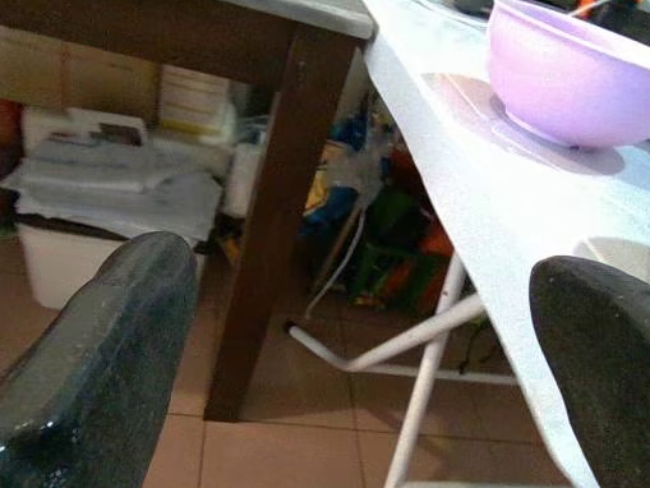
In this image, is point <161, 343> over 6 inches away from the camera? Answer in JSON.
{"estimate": false}
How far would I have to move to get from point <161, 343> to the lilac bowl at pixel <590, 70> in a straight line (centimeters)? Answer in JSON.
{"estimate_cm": 28.4}
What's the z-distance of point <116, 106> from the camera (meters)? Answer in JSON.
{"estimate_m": 1.022}
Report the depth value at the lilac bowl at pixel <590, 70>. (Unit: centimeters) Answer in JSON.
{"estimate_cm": 27.9}
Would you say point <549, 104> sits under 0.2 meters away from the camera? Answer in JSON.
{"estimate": false}
